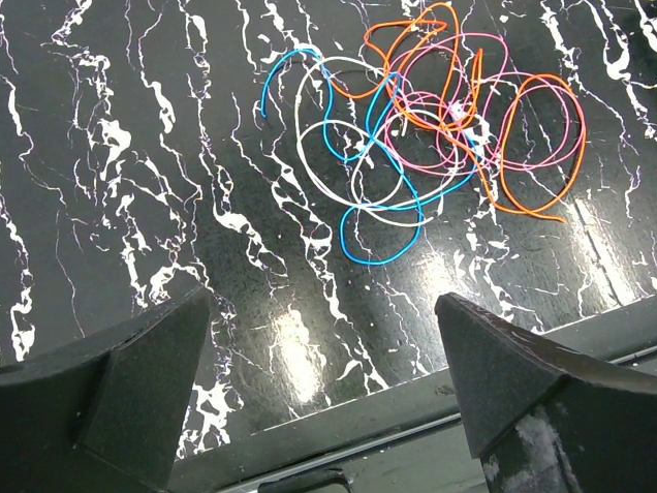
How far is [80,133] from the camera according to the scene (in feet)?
1.232

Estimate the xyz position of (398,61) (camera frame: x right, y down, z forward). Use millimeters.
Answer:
(60, -160, 348)

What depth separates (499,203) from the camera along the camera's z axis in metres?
0.326

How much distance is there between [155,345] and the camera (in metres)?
0.101

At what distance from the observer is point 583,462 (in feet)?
0.223

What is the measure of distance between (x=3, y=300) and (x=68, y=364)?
1.252 ft

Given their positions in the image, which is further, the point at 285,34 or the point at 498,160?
the point at 285,34

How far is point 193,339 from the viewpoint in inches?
5.14

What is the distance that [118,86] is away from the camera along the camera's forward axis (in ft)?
1.236

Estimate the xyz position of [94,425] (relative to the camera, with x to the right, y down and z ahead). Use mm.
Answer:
(-44, 34, 75)

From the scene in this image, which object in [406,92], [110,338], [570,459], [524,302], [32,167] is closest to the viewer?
[570,459]

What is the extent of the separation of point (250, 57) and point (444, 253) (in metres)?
0.245

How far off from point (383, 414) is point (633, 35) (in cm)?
37.4

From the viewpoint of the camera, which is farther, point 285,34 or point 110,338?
point 285,34

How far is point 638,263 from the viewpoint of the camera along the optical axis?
30.9 cm

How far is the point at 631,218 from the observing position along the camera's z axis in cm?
31.3

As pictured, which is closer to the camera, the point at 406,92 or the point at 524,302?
the point at 524,302

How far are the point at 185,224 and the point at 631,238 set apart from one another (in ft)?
1.202

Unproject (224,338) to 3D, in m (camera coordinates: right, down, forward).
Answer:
(-0.087, 0.078, 0.339)

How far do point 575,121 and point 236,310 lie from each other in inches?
12.67

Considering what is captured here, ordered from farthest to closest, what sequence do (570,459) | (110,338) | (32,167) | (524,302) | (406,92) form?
1. (32,167)
2. (406,92)
3. (524,302)
4. (110,338)
5. (570,459)

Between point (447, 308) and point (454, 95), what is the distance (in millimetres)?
251

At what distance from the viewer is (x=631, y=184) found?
0.316 m
